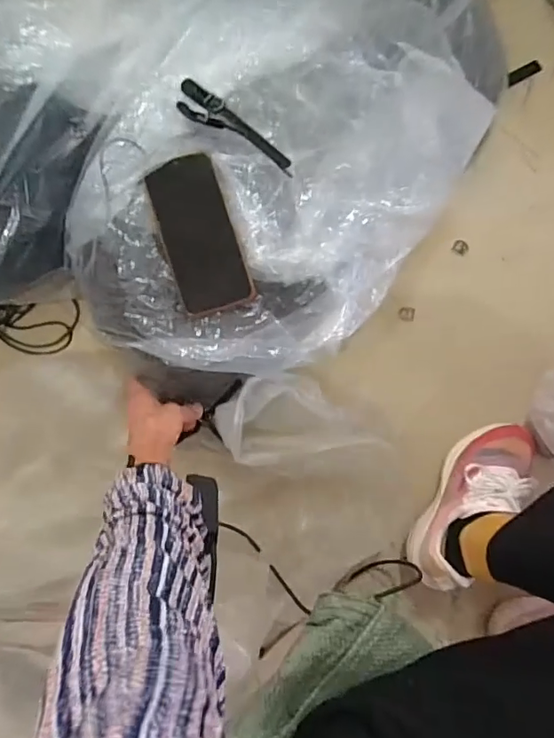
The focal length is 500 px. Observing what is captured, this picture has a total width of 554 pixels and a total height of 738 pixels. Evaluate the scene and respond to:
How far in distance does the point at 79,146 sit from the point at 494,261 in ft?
1.85

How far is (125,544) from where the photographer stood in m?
0.33

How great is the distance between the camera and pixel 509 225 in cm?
70.7

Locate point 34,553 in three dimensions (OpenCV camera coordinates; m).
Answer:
(-0.296, 0.224, 0.604)

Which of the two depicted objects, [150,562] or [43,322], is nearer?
[150,562]

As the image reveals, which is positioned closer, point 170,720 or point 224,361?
point 170,720

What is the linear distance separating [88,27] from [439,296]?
53.8cm

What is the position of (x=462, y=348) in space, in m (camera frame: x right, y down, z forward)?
(0.261, -0.029, 0.698)

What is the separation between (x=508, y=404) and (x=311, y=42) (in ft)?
1.65

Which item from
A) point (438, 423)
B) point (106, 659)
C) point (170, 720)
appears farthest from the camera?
point (438, 423)

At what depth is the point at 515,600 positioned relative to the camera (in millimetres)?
662

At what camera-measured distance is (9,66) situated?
1.768ft

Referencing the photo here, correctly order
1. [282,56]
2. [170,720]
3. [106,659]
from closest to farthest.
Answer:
[170,720]
[106,659]
[282,56]

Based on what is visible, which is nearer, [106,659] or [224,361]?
[106,659]

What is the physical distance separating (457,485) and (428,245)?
1.098ft

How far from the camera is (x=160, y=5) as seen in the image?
0.55m

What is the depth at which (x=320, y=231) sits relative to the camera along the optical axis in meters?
0.51

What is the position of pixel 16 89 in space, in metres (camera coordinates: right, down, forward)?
(-0.284, -0.305, 0.540)

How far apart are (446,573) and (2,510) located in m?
0.53

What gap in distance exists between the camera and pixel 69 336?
2.324 feet

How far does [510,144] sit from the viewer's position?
71.3 centimetres

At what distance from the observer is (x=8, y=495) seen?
0.60 m

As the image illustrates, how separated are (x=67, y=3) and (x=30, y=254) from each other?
0.28 m
